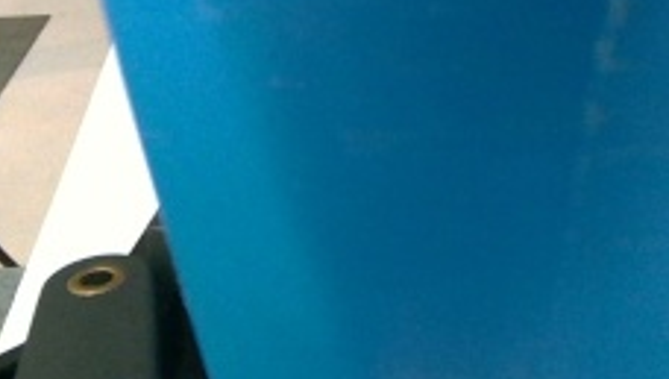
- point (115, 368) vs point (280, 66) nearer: Point (280, 66)
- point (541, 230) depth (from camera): 0.048 meters
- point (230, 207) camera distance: 0.051 meters
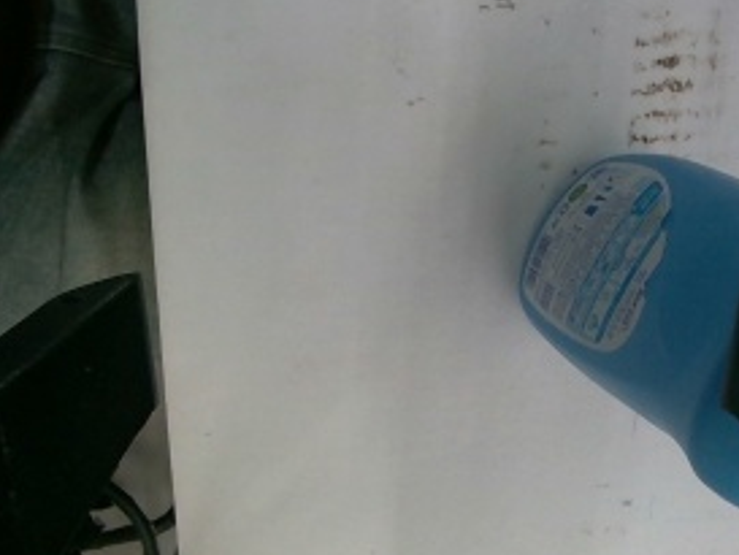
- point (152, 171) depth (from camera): 0.270 meters
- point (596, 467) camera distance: 0.306 meters
